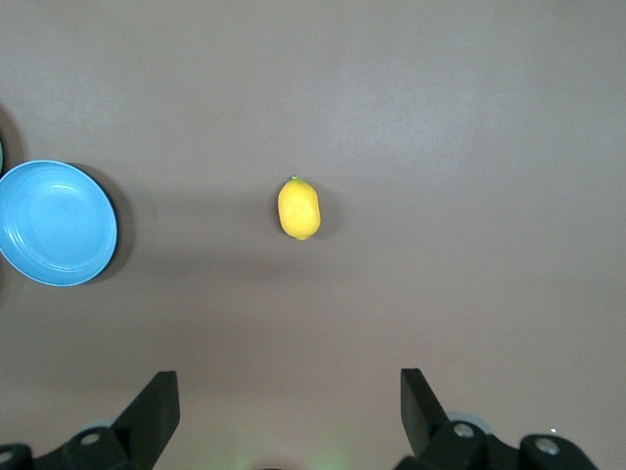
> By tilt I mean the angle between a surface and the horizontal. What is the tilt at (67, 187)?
4 degrees.
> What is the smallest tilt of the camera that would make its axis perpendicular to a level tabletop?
12 degrees.
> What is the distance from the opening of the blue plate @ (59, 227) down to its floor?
1.8cm.
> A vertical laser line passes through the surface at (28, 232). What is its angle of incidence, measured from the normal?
18 degrees.
